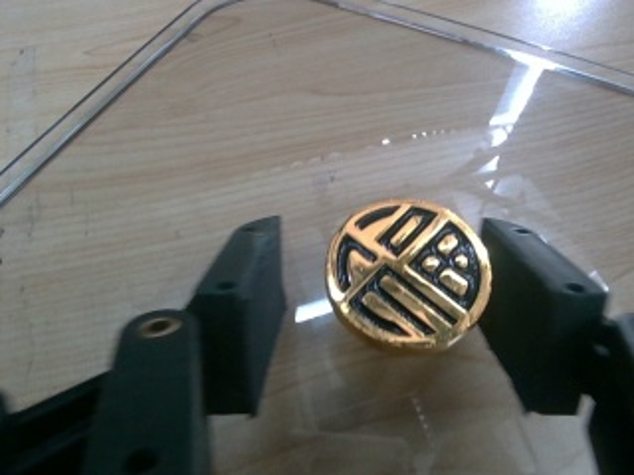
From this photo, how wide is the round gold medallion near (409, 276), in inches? about 1.1 in
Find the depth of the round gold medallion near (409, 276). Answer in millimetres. about 76 mm
